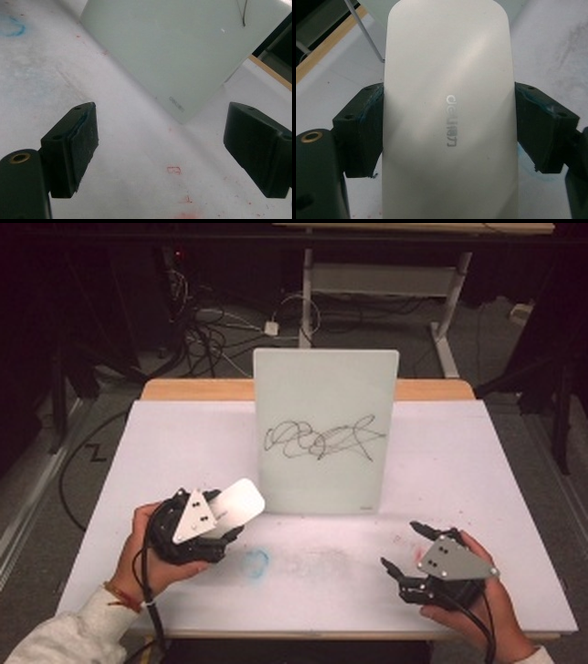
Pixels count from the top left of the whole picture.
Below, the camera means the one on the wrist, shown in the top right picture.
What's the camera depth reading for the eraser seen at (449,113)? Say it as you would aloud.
Four inches.
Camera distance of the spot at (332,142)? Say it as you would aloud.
Three inches.
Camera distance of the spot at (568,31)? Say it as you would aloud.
Nine inches.
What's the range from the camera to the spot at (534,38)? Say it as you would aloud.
Nine inches.
